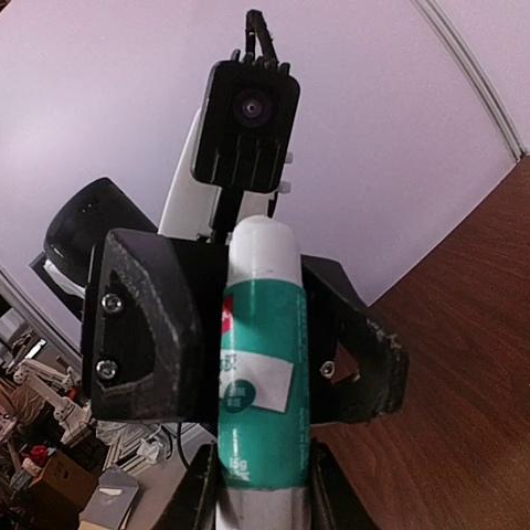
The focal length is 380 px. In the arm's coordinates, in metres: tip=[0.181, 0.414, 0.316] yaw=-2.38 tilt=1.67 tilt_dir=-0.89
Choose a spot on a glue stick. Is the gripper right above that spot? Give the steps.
Glue stick: pixel (262, 375)
Where the gripper would land: below the picture
Gap right in the picture ≈ 0.019 m
Gap up in the picture ≈ 0.000 m
Picture right, in the arm's axes = (cos(yaw), sin(yaw)) = (cos(-2.38), sin(-2.38)) = (-0.724, -0.690)
Picture up, in the arm's axes = (-sin(yaw), cos(yaw)) = (0.690, -0.724)
Move = gap right × picture right + gap up × picture up = 0.019 × (-0.724, -0.690) + 0.000 × (0.690, -0.724) = (-0.014, -0.013) m
Target = tip + move = (0.181, 0.414) + (-0.014, -0.013) = (0.167, 0.401) m
Distance to move = √((-0.014)² + (-0.013)²) = 0.019 m
Lined up (within 0.02 m)? 0.019 < 0.02, so yes
